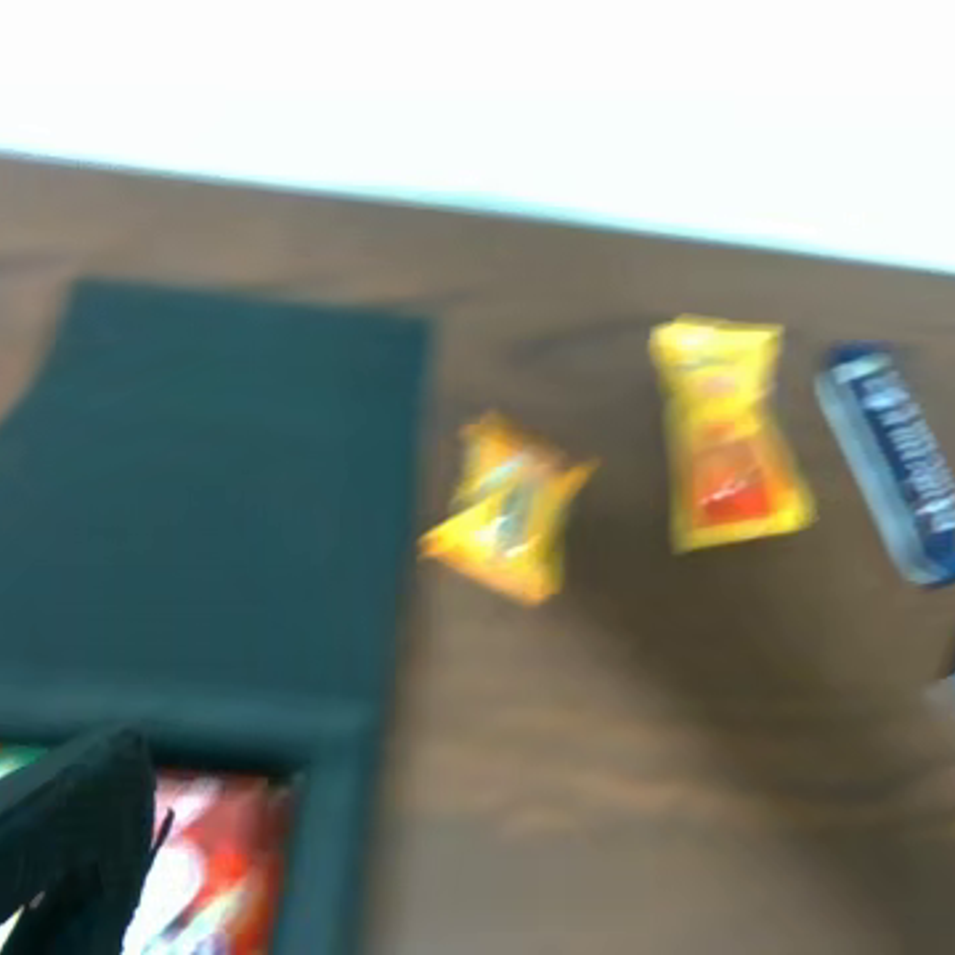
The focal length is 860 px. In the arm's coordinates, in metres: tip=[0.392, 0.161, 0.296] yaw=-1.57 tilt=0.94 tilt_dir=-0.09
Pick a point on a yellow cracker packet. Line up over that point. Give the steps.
Yellow cracker packet: at (492, 542)
Going straight down, the gripper lands at: (465, 908)
Gap right in the image ≈ 0.003 m
Gap up in the image ≈ 0.158 m
Image right, in the arm's axes = (cos(yaw), sin(yaw)) = (cos(-1.57), sin(-1.57)) = (0.001, -1.000)
Image up, in the arm's axes = (-sin(yaw), cos(yaw)) = (1.000, 0.001)
Move = gap right × image right + gap up × image up = 0.003 × (0.001, -1.000) + 0.158 × (1.000, 0.001) = (0.158, -0.003) m
Target = tip + move = (0.392, 0.161) + (0.158, -0.003) = (0.550, 0.158) m
Length of the move = √(0.158² + (-0.003)²) = 0.158 m
Already lined up (within 0.02 m)? 0.158 ≥ 0.02, so no
